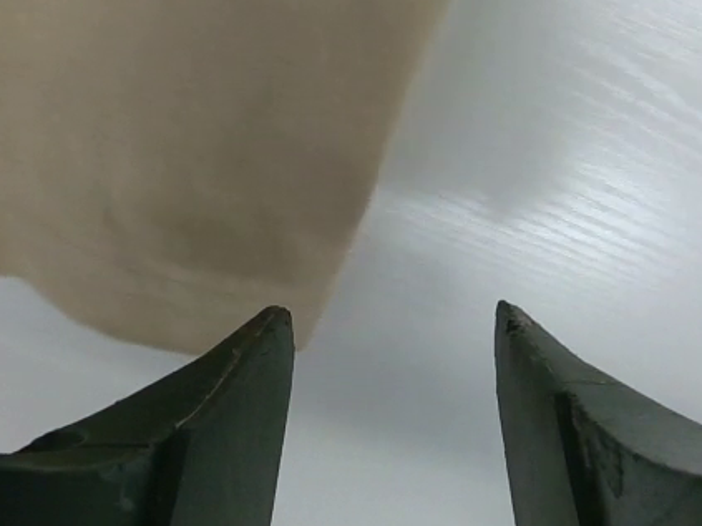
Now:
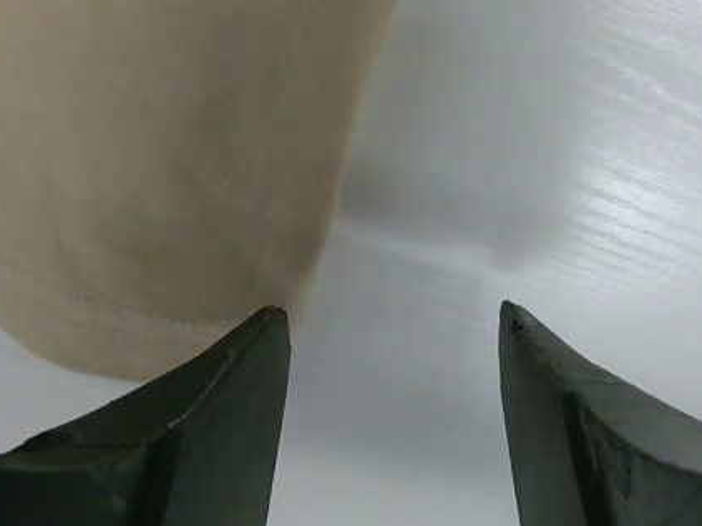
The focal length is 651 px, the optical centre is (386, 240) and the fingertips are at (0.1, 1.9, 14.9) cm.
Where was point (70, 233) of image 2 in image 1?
[119, 207]
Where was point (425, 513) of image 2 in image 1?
[426, 490]
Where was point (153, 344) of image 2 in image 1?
[194, 315]
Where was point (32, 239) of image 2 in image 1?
[84, 215]
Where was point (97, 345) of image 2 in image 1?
[139, 314]
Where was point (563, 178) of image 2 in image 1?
[579, 175]
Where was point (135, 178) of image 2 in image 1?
[186, 160]
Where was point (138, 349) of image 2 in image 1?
[179, 319]
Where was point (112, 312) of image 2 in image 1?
[155, 284]
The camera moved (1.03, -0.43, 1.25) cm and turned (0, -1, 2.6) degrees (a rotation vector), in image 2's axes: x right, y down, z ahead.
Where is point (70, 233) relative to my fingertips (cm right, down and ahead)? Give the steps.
In image 1: (119, 207)
Lens distortion: small
Without the rotation = (119, 207) rotated by (0, 1, -2.6) degrees = (131, 219)
Parallax in x = 131 - 70 = 61 px
Pixels from centre = 131 - 386 = -255 px
Depth = (focal length * move right - pixels from centre * move ahead) / parallax = (651 * 1.03 - (-255) * 1.25) / 61 = (670.53 - (-318.75)) / 61 = 989.28 / 61 = 16.2 cm
Right of the camera = (x - centre x) * depth / focal length = (70 - 386) * 16.2 / 651 = -7.9 cm
Down from the camera = (y - centre y) * depth / focal length = (233 - 240) * 16.2 / 651 = -0.2 cm
Offset = (right, down, depth) - fingertips = (-7.9, -0.2, 16.2) - (0.1, 1.9, 14.9) = (-8.0, -2.1, 1.3) cm
Between the fingers? no
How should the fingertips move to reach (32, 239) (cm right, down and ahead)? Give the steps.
In image 1: (84, 215)
Lens distortion: small
Without the rotation = (84, 215) rotated by (0, 1, -2.6) degrees = (97, 229)
Parallax in x = 97 - 32 = 65 px
Pixels from centre = 97 - 386 = -289 px
Depth = (focal length * move right - pixels from centre * move ahead) / parallax = (651 * 1.03 - (-289) * 1.25) / 65 = (670.53 - (-361.25)) / 65 = 1031.78 / 65 = 15.9 cm
Right of the camera = (x - centre x) * depth / focal length = (32 - 386) * 15.9 / 651 = -8.6 cm
Down from the camera = (y - centre y) * depth / focal length = (239 - 240) * 15.9 / 651 = 0.0 cm
Offset = (right, down, depth) - fingertips = (-8.6, 0.0, 15.9) - (0.1, 1.9, 14.9) = (-8.7, -1.9, 1.0) cm
Between the fingers? no
